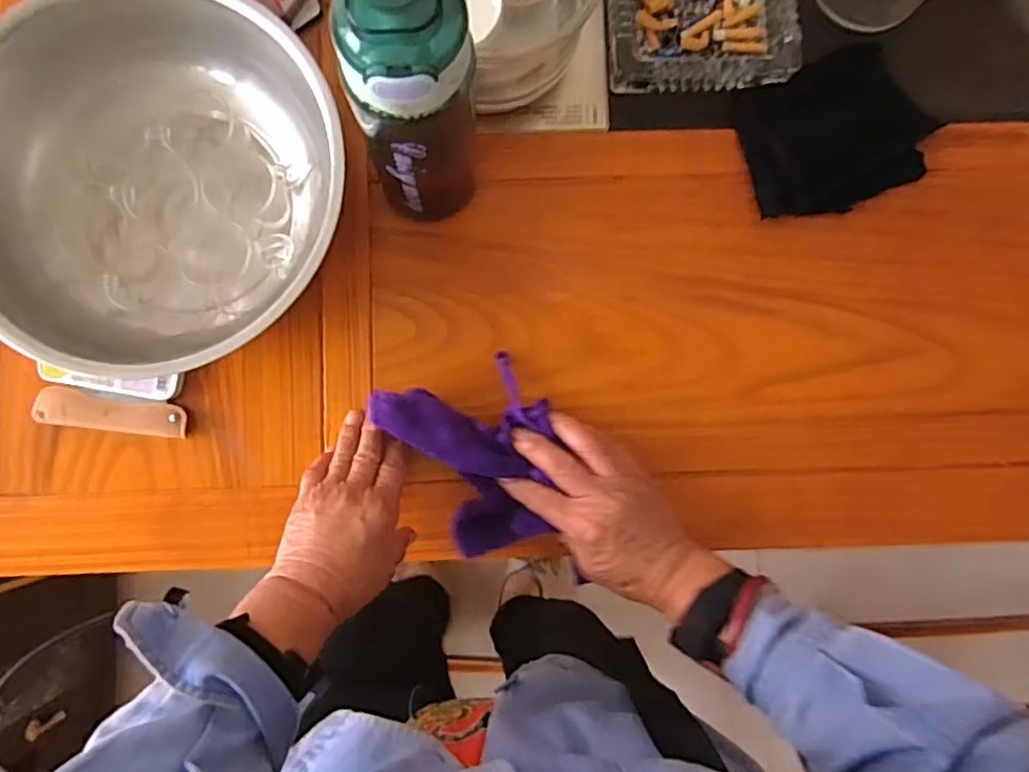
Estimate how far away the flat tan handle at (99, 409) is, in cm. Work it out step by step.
Edge pixels: (32, 403), (188, 425)
Real size ≈ 12.3 cm
Size in the image = √((188 - 32)² + (425 - 403)²) = 158 px
Focal length ≈ 660 px
Depth = focal length · real size / size in the image = 660 · 12.3 / 158 = 51.4 cm
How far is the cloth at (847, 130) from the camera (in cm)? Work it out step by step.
Edge pixels: (754, 198), (936, 120)
Real size ≈ 16.1 cm
Size in the image = √((936 - 754)² + (198 - 120)²) = 198 px
Depth = focal length · real size / size in the image = 660 · 16.1 / 198 = 53.7 cm
